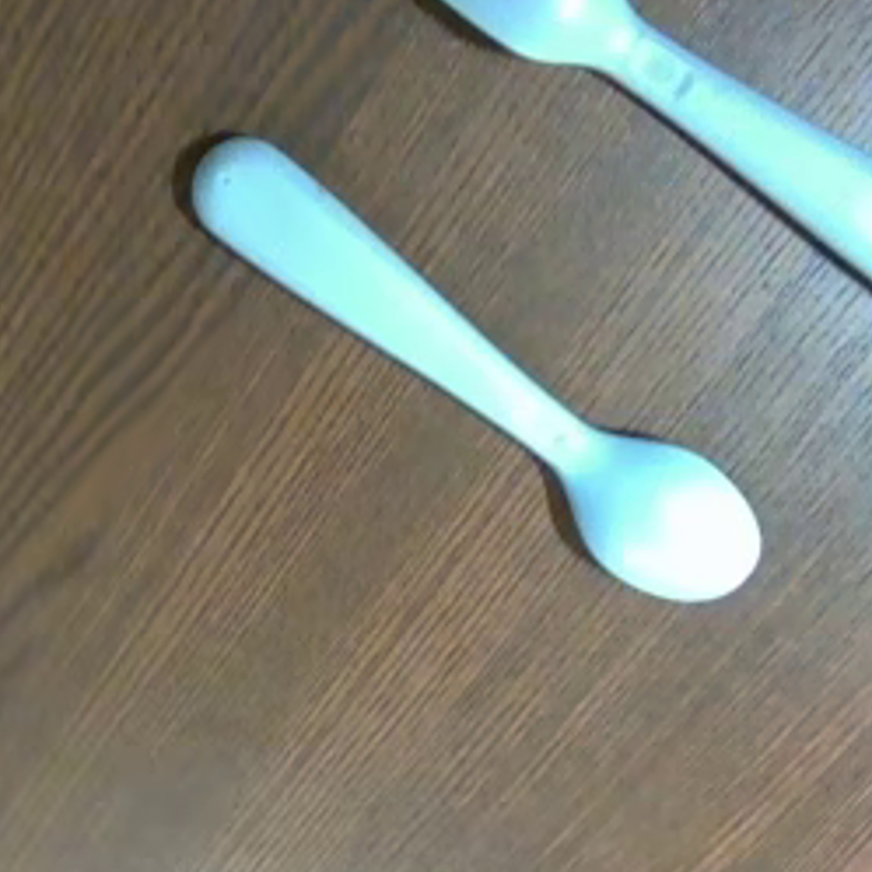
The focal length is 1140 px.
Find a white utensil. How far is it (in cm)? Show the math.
Location: (663, 516)
Edge pixels: (193, 179), (743, 578)
Apparent size = √((743 − 193)² + (578 − 179)²) = 679 px
Physical size ≈ 15.6 cm
Distance = focal length × physical size / apparent size = 1140 × 15.6 / 679 = 26.2 cm
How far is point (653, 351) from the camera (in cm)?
25.4
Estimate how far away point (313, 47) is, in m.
0.233
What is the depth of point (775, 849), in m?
0.301
